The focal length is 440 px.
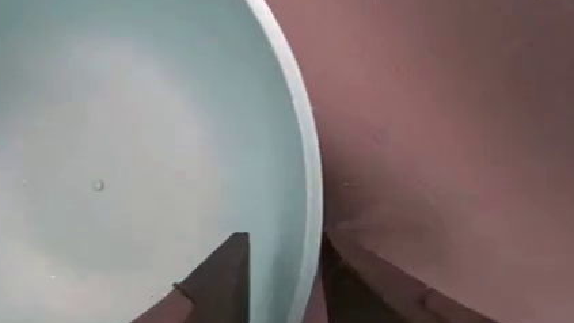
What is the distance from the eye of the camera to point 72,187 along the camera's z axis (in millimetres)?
143

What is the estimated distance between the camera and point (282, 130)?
10.0cm

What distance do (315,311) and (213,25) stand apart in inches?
4.22

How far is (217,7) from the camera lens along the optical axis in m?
0.103

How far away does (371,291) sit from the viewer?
0.240 ft

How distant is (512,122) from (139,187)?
13.3 cm

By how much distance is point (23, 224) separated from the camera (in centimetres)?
14.3

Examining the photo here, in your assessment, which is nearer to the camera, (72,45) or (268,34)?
(268,34)

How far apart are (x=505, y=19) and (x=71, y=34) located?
14.9 cm

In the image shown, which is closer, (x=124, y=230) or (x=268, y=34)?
(x=268, y=34)

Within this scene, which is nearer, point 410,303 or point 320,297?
point 410,303

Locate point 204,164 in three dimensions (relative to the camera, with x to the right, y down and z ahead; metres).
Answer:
(-0.027, 0.001, 0.137)

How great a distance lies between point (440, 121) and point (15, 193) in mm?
153

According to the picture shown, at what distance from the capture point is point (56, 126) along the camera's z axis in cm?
14.2

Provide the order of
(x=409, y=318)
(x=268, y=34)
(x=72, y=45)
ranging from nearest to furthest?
(x=409, y=318) → (x=268, y=34) → (x=72, y=45)

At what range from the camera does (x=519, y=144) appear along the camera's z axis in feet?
0.533

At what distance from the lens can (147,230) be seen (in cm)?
14.2

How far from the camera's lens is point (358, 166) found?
162mm

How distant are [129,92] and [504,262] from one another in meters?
0.144

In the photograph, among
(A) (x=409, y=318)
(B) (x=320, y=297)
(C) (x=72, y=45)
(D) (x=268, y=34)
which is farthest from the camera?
(B) (x=320, y=297)

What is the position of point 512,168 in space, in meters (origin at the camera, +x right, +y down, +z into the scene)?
(0.080, 0.003, 0.162)

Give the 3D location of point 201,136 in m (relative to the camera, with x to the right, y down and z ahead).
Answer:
(-0.027, -0.008, 0.136)

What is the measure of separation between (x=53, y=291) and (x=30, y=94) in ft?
0.224
